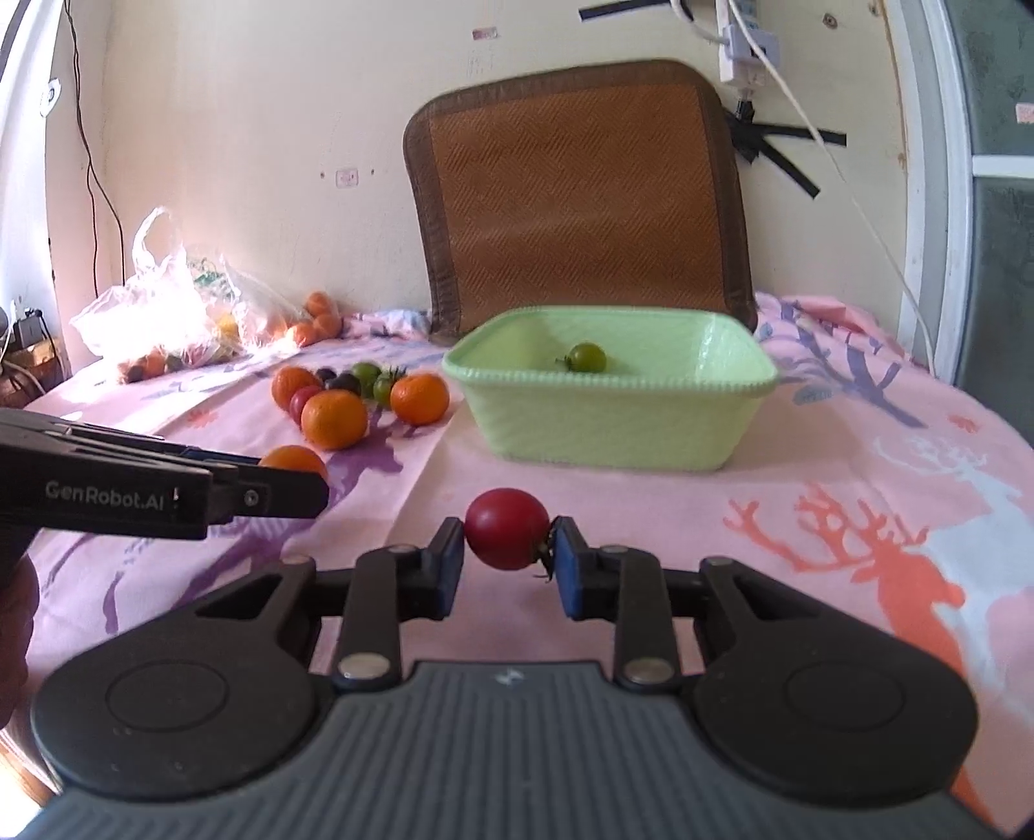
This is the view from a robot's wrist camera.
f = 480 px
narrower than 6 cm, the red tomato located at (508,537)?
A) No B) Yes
B
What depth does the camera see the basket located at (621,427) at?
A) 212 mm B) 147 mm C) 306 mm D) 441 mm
A
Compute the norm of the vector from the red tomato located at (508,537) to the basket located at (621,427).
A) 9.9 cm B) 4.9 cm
A
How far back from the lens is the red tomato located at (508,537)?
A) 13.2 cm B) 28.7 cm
A
